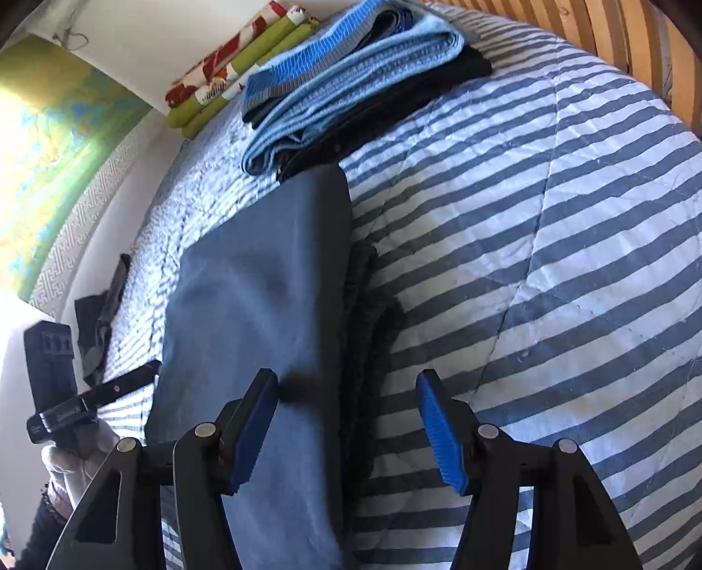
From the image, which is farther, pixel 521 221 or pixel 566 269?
pixel 521 221

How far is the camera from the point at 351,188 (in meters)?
0.217

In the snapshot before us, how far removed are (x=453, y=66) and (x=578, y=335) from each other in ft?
0.705

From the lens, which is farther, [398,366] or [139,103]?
[139,103]

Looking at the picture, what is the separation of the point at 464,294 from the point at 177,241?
0.493 m

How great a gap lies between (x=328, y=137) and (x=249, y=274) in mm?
136

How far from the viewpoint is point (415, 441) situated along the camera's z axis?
0.382ft

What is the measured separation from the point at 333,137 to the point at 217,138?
71.8cm

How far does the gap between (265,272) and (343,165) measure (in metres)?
0.127

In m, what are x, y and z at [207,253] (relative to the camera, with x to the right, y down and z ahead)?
(-0.121, -0.028, 0.221)

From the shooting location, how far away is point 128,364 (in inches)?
16.52

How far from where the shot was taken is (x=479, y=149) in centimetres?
16.1

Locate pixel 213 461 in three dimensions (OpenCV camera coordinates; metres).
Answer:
(-0.038, 0.048, 0.061)

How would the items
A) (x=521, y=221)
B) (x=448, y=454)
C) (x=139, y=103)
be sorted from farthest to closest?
(x=139, y=103)
(x=521, y=221)
(x=448, y=454)

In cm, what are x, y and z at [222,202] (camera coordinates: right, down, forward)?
(-18.5, -12.2, 37.3)

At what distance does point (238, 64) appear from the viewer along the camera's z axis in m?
0.907

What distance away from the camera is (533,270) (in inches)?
4.57

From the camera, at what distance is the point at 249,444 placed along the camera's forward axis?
0.076 metres

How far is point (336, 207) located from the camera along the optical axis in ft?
0.529

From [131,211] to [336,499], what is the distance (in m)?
1.432

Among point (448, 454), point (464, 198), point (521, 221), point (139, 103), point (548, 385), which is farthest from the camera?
point (139, 103)

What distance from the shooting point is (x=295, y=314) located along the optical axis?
0.451 ft

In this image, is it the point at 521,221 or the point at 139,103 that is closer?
the point at 521,221
